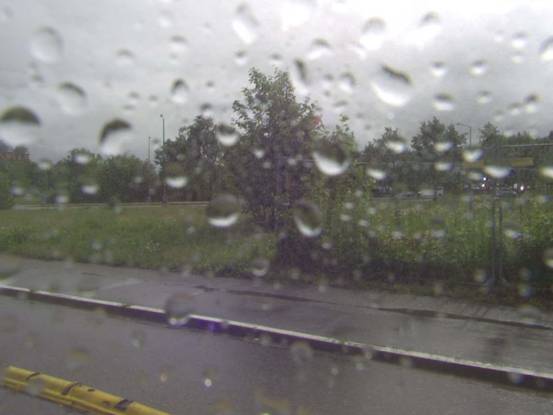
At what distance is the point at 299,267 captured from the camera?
833 cm

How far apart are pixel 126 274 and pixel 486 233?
19.5ft

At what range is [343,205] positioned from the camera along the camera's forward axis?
912 cm

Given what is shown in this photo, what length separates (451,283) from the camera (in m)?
6.96

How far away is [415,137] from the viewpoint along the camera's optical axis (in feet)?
212

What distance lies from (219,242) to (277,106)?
5.84 m

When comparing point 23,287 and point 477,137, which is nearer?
point 23,287

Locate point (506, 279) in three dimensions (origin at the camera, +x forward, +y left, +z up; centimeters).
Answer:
(682, -315, -94)

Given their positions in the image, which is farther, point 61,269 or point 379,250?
point 61,269

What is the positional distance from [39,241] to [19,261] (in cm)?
179

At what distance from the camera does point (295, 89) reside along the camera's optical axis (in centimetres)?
1585

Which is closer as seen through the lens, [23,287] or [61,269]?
[23,287]

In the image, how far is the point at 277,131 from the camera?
51.4 ft

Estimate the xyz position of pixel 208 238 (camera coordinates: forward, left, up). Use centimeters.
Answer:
(1333, 189, -82)

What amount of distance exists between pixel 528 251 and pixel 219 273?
15.6ft

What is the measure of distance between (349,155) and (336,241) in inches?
59.9

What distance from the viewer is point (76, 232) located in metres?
15.7

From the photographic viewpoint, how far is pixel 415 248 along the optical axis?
7.80m

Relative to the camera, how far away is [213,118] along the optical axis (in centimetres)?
5578

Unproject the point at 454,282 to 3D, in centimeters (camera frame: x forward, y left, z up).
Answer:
(695, -250, -100)

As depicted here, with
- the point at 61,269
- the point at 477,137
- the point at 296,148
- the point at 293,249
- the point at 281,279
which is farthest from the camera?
the point at 477,137

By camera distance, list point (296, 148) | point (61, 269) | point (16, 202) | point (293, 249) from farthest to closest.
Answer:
point (16, 202) > point (296, 148) > point (61, 269) > point (293, 249)

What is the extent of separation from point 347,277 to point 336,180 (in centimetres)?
167
